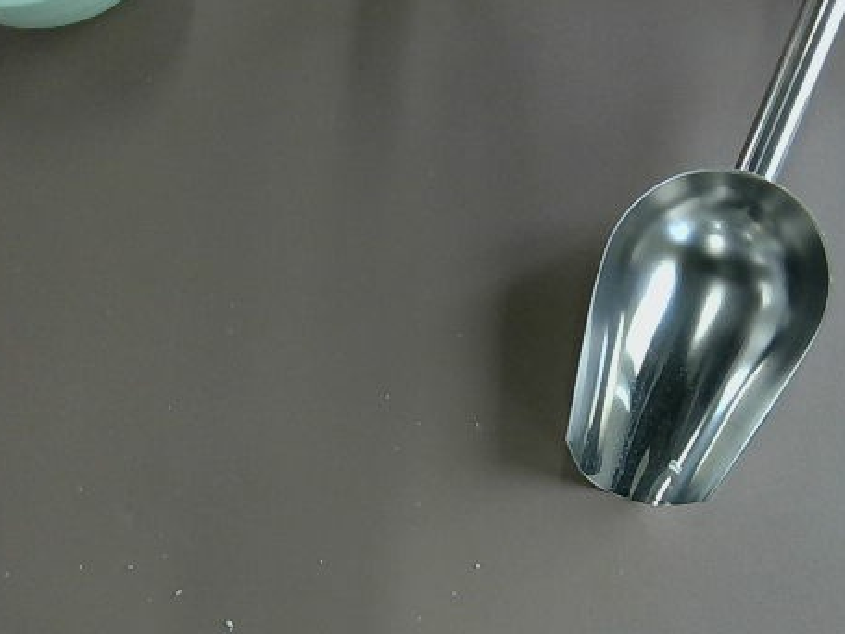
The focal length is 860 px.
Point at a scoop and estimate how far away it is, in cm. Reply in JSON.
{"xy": [708, 295], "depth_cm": 38.8}
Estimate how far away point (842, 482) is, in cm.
40.1
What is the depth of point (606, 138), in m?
0.410
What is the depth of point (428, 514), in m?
0.393
